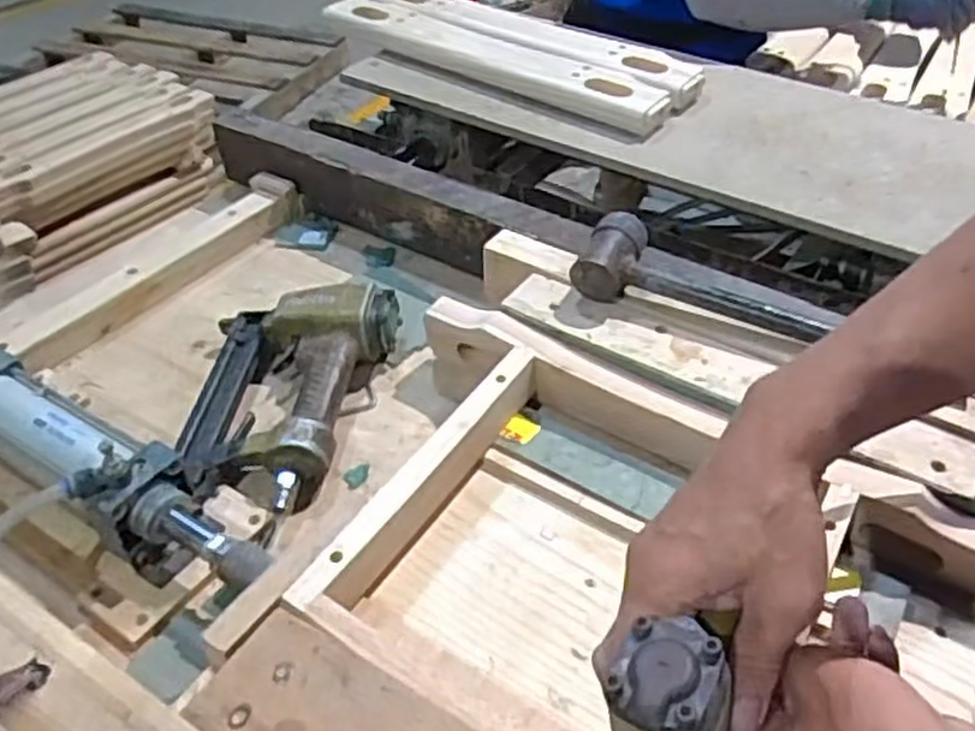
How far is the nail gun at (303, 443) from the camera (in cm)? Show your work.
Endpoints: (375, 283), (289, 511)
Actual span ≈ 20.5 cm
Span in pixels = √((375 - 289)² + (511 - 283)²) = 244 px
Focal length ≈ 840 px
Distance from the camera = focal length · actual span / span in pixels = 840 · 20.5 / 244 = 70.6 cm
